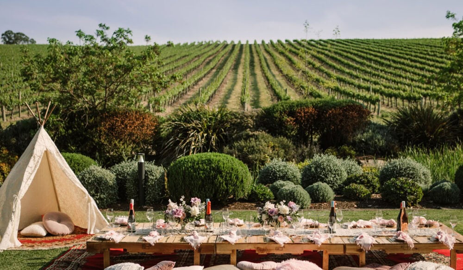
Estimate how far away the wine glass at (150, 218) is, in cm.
646.5
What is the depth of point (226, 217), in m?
6.37
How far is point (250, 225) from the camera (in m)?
6.47
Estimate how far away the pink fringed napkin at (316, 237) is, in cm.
587.1
